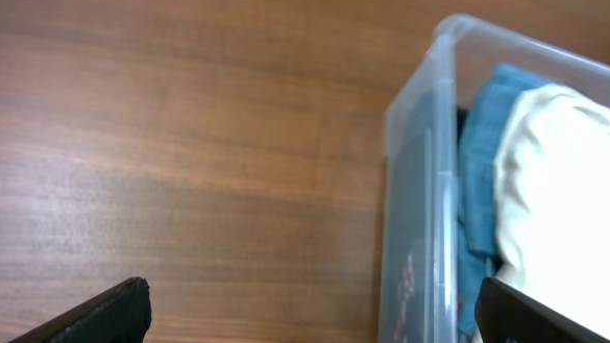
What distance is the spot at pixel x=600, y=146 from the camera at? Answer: Roughly 27.6 cm.
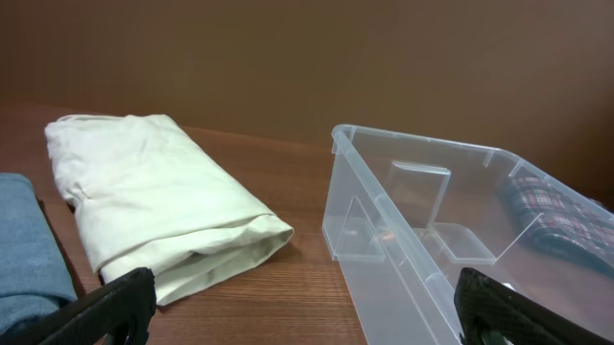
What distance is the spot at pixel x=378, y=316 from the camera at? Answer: Roughly 25.4 cm.
